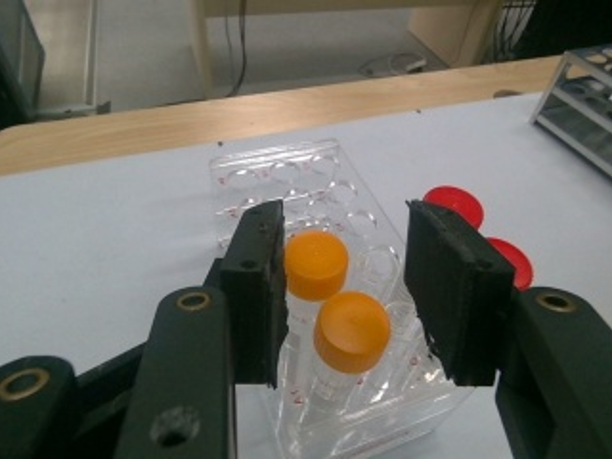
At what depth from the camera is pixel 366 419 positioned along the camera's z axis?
0.15 metres

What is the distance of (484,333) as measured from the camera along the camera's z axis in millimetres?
80

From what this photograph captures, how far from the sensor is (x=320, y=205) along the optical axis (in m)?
0.22

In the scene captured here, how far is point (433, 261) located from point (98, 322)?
21.4cm

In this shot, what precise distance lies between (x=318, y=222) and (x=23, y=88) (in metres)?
1.50

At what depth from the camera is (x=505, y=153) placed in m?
0.38

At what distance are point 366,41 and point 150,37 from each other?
42.29 inches

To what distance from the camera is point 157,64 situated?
1.83 metres

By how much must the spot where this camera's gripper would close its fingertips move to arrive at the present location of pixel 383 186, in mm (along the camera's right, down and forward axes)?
(53, -37, 224)

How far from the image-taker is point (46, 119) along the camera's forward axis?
148.6 centimetres

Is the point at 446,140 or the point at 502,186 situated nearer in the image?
the point at 502,186

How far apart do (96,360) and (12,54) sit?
4.773ft

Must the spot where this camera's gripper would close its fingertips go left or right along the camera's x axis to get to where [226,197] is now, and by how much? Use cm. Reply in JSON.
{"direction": "left", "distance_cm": 5.1}

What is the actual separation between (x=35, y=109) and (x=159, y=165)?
4.605 ft

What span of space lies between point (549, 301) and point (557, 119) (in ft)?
1.27

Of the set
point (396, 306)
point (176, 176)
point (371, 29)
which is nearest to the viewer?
point (396, 306)

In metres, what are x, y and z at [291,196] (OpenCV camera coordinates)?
(-0.008, -0.018, 0.221)

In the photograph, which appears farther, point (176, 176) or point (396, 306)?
point (176, 176)

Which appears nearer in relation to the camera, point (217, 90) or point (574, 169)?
point (574, 169)

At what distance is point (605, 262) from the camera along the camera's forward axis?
298mm

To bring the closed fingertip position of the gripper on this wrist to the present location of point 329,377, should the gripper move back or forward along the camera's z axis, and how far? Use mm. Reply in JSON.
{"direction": "forward", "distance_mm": 44}

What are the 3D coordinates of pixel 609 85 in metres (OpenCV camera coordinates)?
(0.247, -0.118, 0.337)

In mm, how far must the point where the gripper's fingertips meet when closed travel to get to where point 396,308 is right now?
78

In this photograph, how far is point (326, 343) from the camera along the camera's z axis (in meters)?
0.11

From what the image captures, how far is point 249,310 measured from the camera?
77 mm

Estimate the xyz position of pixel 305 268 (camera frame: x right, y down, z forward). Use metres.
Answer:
(0.000, 0.012, 0.125)

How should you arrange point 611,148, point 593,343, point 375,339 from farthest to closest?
point 611,148 → point 375,339 → point 593,343
